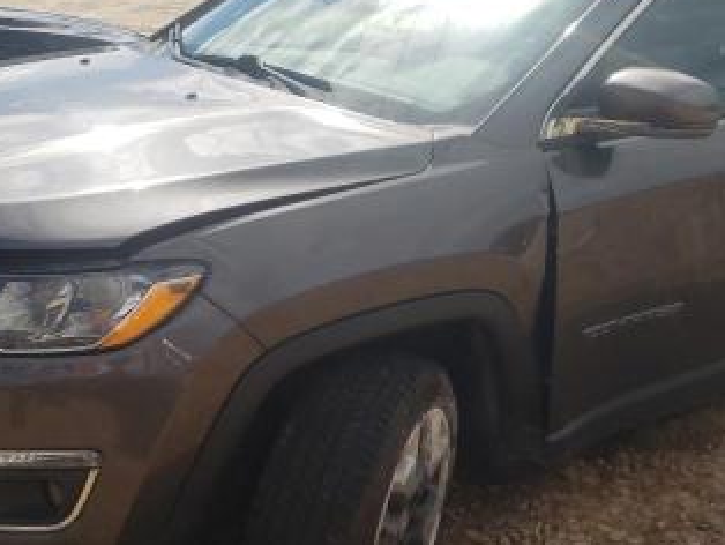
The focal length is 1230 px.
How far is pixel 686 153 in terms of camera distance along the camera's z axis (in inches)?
129

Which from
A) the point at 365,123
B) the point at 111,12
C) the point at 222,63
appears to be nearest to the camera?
the point at 365,123

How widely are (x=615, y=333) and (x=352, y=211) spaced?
94 cm

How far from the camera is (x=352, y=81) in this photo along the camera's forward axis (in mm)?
3175

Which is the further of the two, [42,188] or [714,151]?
[714,151]

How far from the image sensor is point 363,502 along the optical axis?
2529 mm

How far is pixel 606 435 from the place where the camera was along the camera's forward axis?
333 centimetres

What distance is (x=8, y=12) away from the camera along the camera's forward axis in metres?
7.44

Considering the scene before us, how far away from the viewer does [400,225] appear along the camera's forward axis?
2639 millimetres

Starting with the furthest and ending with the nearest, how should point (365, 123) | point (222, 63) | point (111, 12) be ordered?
point (111, 12)
point (222, 63)
point (365, 123)

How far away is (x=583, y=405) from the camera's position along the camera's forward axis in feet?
10.4

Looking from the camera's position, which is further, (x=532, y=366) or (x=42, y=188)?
(x=532, y=366)

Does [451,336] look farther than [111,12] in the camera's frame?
No

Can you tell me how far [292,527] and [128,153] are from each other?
0.85 m

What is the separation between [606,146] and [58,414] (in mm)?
1527

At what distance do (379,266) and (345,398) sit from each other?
0.94 feet

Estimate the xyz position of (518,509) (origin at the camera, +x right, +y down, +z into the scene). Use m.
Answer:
(0.46, 0.70, 3.59)

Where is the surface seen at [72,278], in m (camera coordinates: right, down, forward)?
(-0.53, 0.01, 2.31)

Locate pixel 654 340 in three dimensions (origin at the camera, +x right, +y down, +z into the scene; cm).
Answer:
(79, 19, 330)

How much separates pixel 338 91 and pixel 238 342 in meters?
0.99

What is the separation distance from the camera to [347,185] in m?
2.61

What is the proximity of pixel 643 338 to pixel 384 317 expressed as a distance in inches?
37.9

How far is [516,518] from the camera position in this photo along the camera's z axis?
354 cm
